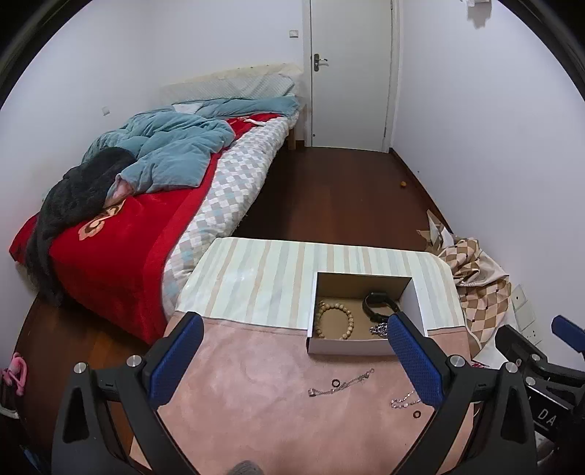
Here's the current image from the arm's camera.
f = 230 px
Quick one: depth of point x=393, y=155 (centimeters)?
209.6

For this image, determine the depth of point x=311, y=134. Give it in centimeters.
218.5

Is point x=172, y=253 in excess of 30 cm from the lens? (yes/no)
yes

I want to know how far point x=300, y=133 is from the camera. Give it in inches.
86.3

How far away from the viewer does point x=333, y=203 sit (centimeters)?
145.6

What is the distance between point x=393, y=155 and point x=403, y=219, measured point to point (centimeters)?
116.7

